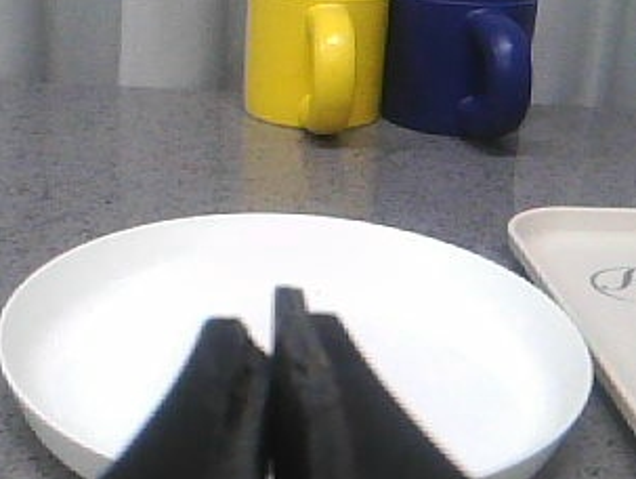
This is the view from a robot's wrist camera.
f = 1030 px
Tell me how far into the scene the round white plate at (x=429, y=347) sits, measured from the camera. Tell me briefly.
Estimated at 36.4 centimetres.
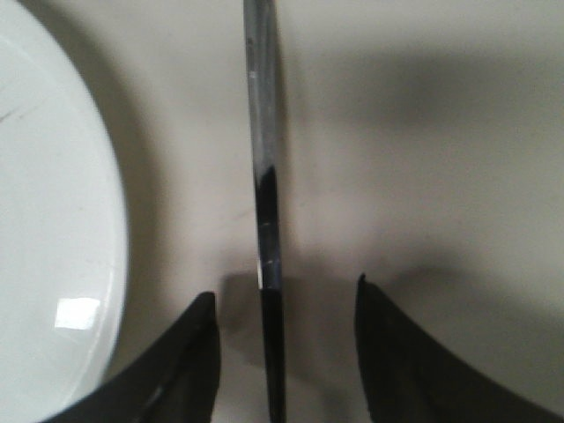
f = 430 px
Tell me how far into the scene the slim handle at (x=264, y=204) sits, measured from the camera. Tell me briefly.
Estimated at 13.1 centimetres.
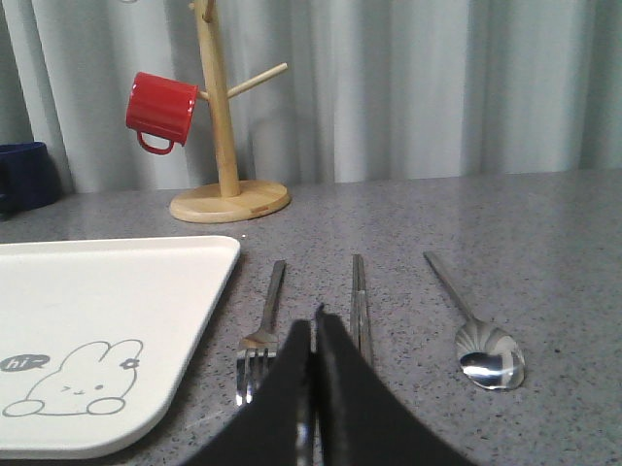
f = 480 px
Tell me how far into the scene the fork at (x=259, y=334) sits, measured from the camera. Tell me briefly.
Estimated at 29.7 centimetres.
